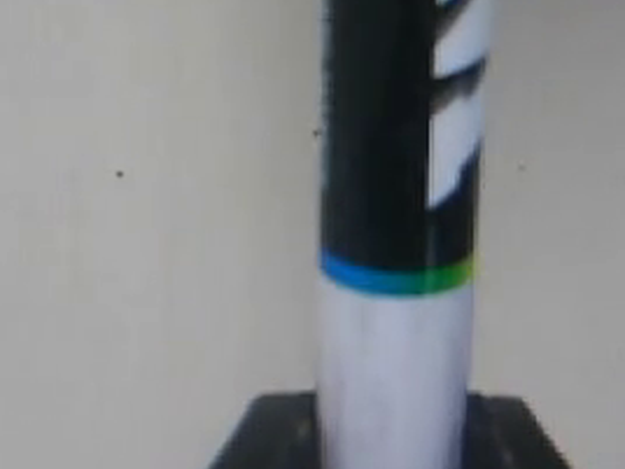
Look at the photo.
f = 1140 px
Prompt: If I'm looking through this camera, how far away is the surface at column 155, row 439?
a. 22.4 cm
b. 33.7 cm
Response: a

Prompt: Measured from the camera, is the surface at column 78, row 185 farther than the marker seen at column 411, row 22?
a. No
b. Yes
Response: b

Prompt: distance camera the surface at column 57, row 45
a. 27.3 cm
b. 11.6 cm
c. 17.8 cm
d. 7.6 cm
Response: c

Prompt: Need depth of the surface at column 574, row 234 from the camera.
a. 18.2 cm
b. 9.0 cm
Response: a

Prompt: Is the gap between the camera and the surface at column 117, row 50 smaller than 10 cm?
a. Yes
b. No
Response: b

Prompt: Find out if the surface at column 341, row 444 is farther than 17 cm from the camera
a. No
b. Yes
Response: a

